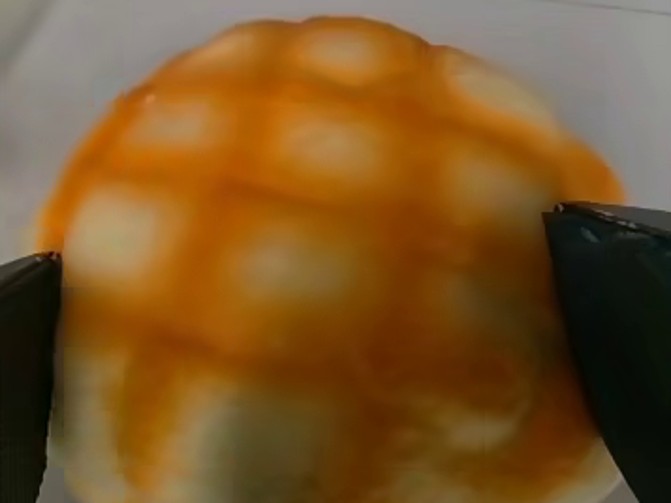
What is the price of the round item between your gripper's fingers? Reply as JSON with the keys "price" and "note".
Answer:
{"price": null, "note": "The price can't be told from the photo."}
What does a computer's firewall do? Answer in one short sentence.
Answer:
It monitors network traffic and blocks connections that its rules don't allow.
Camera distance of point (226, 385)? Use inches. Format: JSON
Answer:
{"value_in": 3.0}
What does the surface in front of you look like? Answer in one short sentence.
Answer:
It is a plain, pale grey or whitish surface.
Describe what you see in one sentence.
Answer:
A round, orange-brown and cream bun-like object with a crisscross pattern is seen up close between two dark gripper fingers, with a pale surface behind it.
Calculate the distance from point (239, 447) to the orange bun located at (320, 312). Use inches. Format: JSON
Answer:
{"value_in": 0.6}
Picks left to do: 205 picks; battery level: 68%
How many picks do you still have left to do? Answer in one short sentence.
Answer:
I have 205 picks left to do.
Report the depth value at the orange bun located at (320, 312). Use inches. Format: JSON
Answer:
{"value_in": 3.1}
